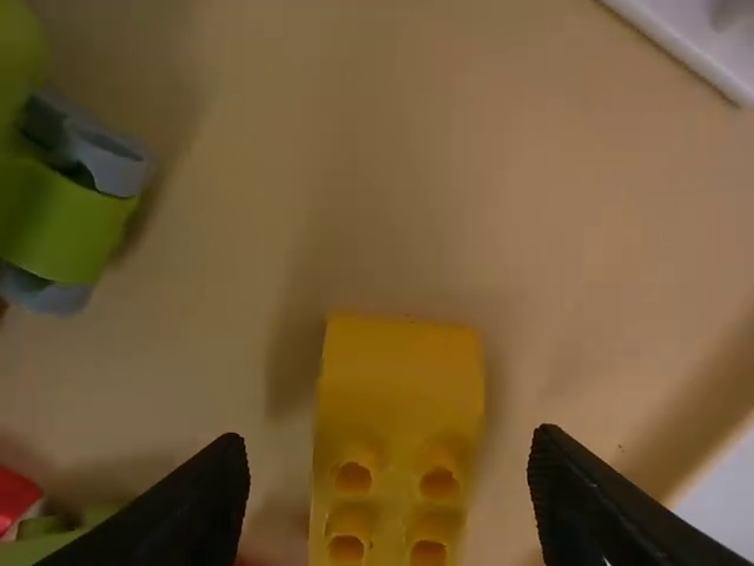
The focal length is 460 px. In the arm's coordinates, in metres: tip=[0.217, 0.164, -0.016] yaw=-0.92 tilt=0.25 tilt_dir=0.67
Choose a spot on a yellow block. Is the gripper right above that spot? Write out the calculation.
Yellow block: at (403, 383)
Going straight down, the gripper lands at: (389, 454)
Offset right in the picture ≈ 0.003 m
Offset up in the picture ≈ 0.018 m
Picture right, in the arm's axes = (cos(yaw), sin(yaw)) = (cos(-0.92), sin(-0.92)) = (0.606, -0.796)
Picture up, in the arm's axes = (-sin(yaw), cos(yaw)) = (0.796, 0.606)
Move = offset right × picture right + offset up × picture up = 0.003 × (0.606, -0.796) + 0.018 × (0.796, 0.606) = (0.016, 0.009) m
Goal = tip + move = (0.217, 0.164) + (0.016, 0.009) = (0.233, 0.173) m
Length of the move = √(0.016² + 0.009²) = 0.018 m
Lined up (within 0.02 m)? 0.018 < 0.02, so yes
